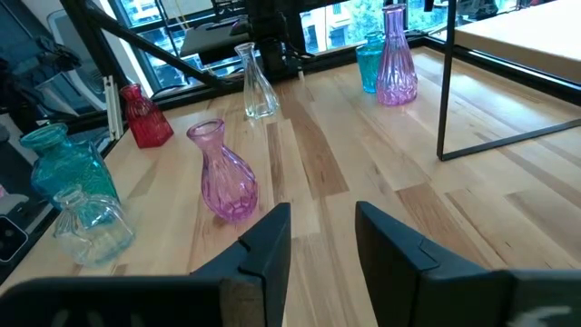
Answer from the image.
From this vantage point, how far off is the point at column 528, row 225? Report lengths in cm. It's roughly 25.2 cm from the lens.
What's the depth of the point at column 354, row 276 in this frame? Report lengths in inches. Maybe 9.7 in.
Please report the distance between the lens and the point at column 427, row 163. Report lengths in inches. Somewhere near 13.7 in.
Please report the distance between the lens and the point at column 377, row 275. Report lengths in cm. Roughly 8.2 cm.
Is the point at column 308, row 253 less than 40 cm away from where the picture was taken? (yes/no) yes
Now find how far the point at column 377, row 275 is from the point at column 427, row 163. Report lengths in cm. I'd say 29.9 cm.
